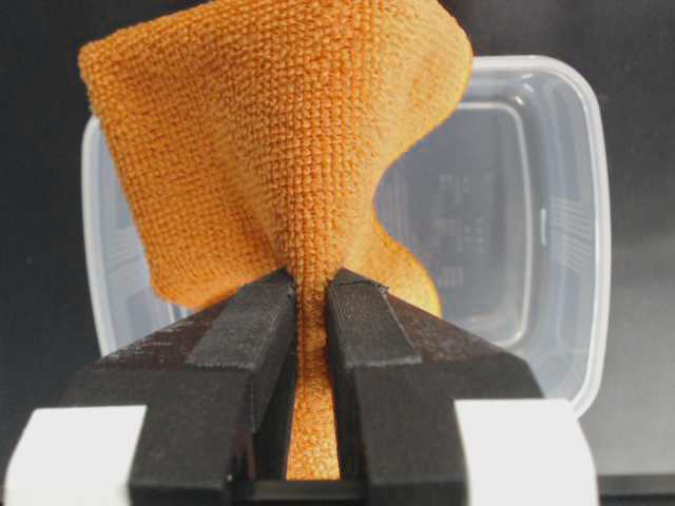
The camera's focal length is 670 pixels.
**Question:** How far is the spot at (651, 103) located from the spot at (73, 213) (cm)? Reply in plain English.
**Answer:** The actual distance between the spot at (651, 103) and the spot at (73, 213) is close to 28.4 centimetres.

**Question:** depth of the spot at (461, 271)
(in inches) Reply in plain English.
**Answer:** From the viewpoint of this photo, the spot at (461, 271) is 12.8 inches away.

